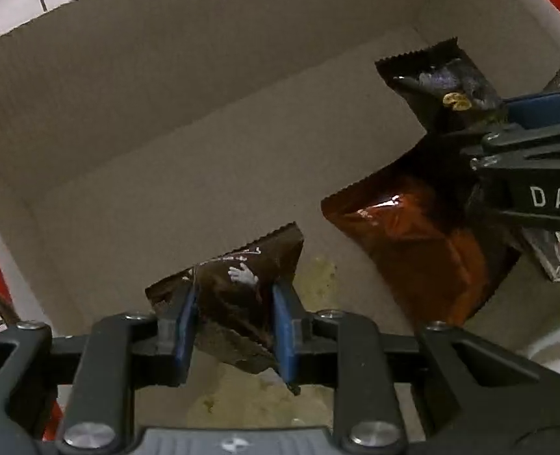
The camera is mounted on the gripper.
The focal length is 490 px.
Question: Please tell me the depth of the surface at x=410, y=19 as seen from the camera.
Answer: about 294 mm

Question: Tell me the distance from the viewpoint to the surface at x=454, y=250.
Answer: about 194 mm

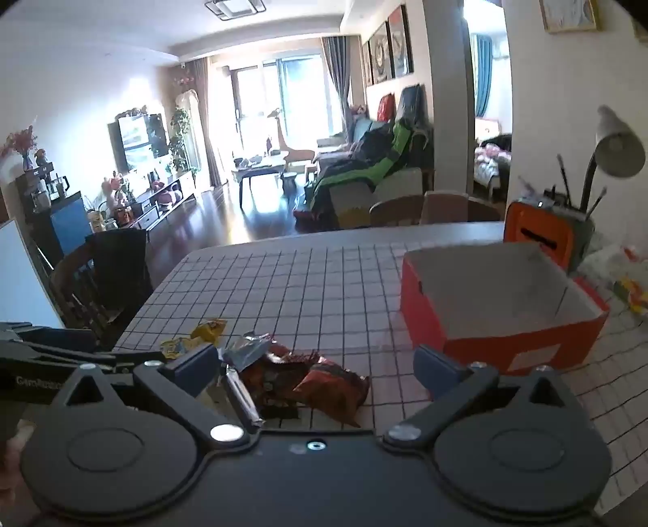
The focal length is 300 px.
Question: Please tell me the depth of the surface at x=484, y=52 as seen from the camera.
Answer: about 3397 mm

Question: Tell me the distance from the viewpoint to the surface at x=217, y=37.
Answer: about 3208 mm

